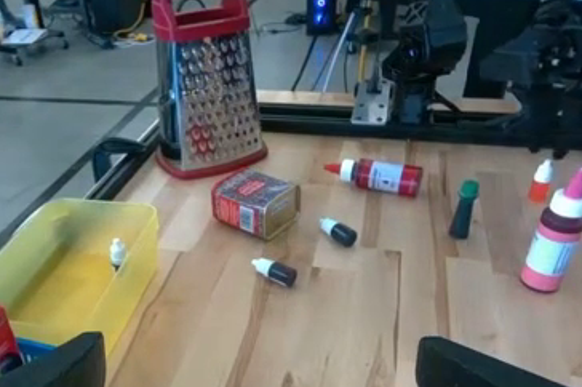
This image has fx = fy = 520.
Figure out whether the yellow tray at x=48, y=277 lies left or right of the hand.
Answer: left
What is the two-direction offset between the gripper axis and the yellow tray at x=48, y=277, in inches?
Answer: left 6.7 in, down 4.8 in
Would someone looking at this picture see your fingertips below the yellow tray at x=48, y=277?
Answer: yes
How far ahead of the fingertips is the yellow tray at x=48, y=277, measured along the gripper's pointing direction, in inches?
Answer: 14.1 in
